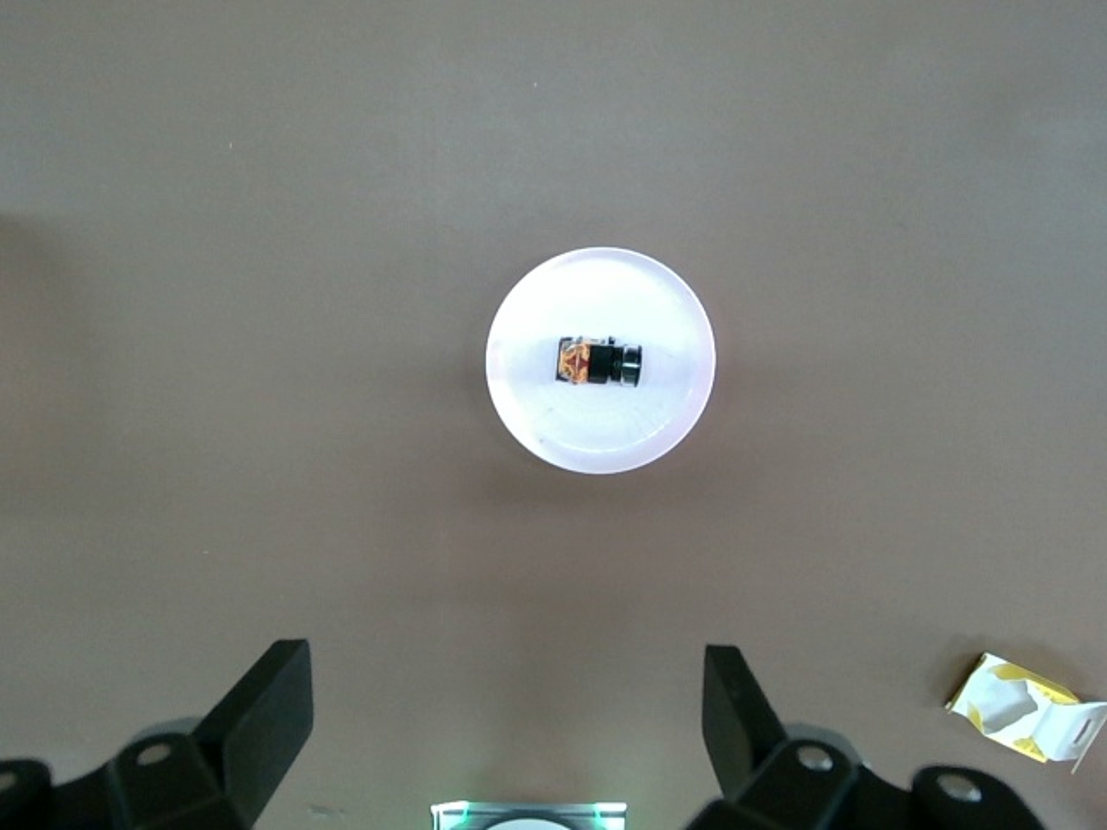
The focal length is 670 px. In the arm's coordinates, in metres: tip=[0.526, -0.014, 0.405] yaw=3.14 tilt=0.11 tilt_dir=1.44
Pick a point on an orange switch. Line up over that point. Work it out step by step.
Orange switch: pixel (597, 363)
Where the gripper would land: (546, 381)
Error right in the picture ≈ 0.041 m
Error up in the picture ≈ 0.017 m
Picture right, in the arm's axes = (cos(yaw), sin(yaw)) = (cos(3.14), sin(3.14)) = (-1.000, 0.002)
Picture up, in the arm's axes = (-sin(yaw), cos(yaw)) = (-0.002, -1.000)
Move = error right * picture right + error up * picture up = 0.041 * (-1.000, 0.002) + 0.017 * (-0.002, -1.000) = (-0.041, -0.017) m
New position = tip + move = (0.526, -0.014) + (-0.041, -0.017) = (0.485, -0.031) m
Distance to move = sqrt((-0.041)^2 + (-0.017)^2) = 0.044 m
Lined up already (within 0.02 m)? 0.044 >= 0.02, so no
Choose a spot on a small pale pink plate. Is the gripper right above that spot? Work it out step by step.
Small pale pink plate: pixel (528, 417)
Where the gripper would land: (546, 381)
Error right in the picture ≈ -0.016 m
Error up in the picture ≈ -0.031 m
Picture right, in the arm's axes = (cos(yaw), sin(yaw)) = (cos(3.14), sin(3.14)) = (-1.000, 0.002)
Picture up, in the arm's axes = (-sin(yaw), cos(yaw)) = (-0.002, -1.000)
Move = error right * picture right + error up * picture up = -0.016 * (-1.000, 0.002) + (-0.031) * (-0.002, -1.000) = (0.016, 0.031) m
New position = tip + move = (0.526, -0.014) + (0.016, 0.031) = (0.542, 0.017) m
Distance to move = sqrt(0.016^2 + 0.031^2) = 0.035 m
Lined up (within 0.02 m)? 0.035 >= 0.02, so no
